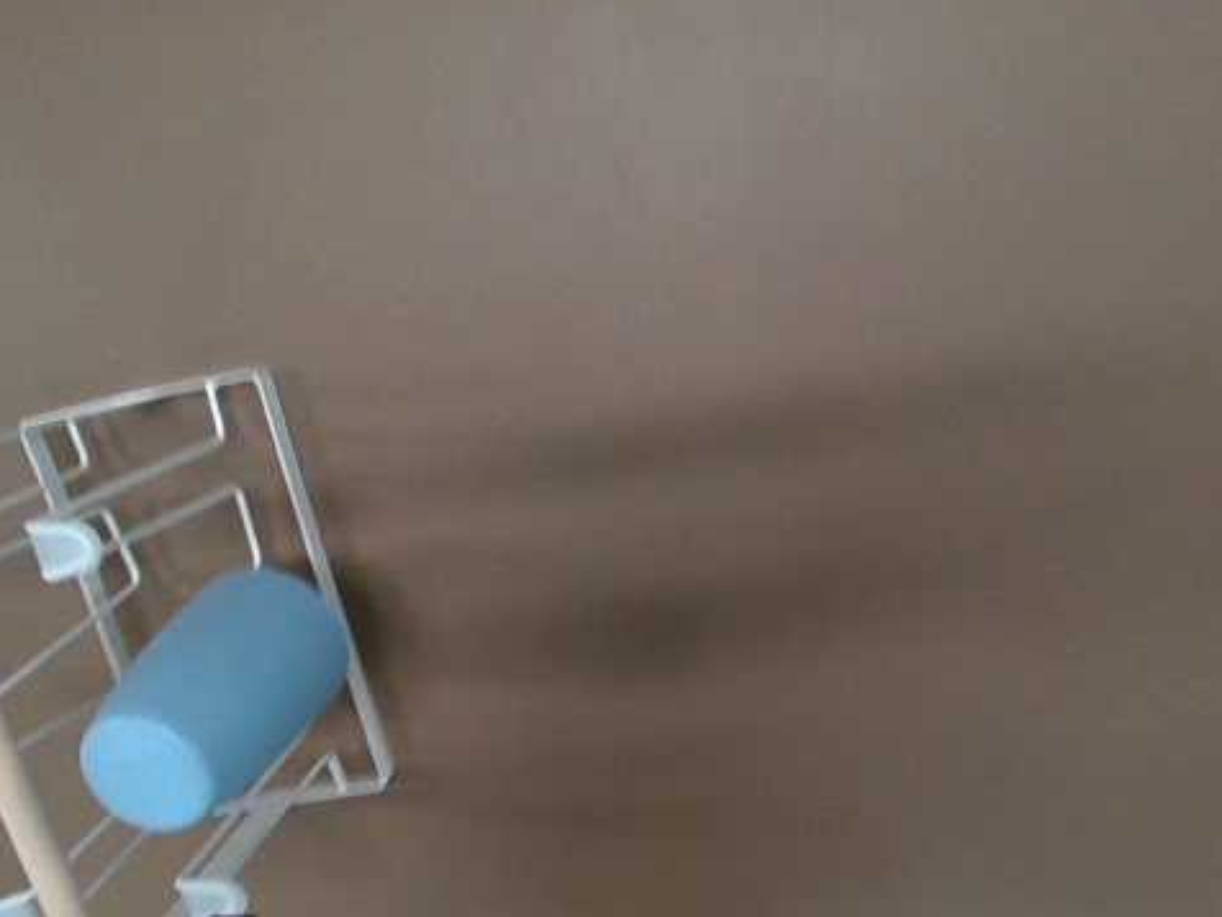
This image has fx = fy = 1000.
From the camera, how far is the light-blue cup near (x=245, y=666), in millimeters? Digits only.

406

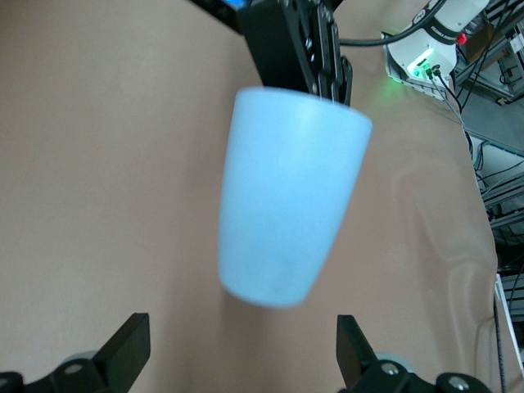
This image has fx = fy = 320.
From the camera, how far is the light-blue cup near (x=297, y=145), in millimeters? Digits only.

149

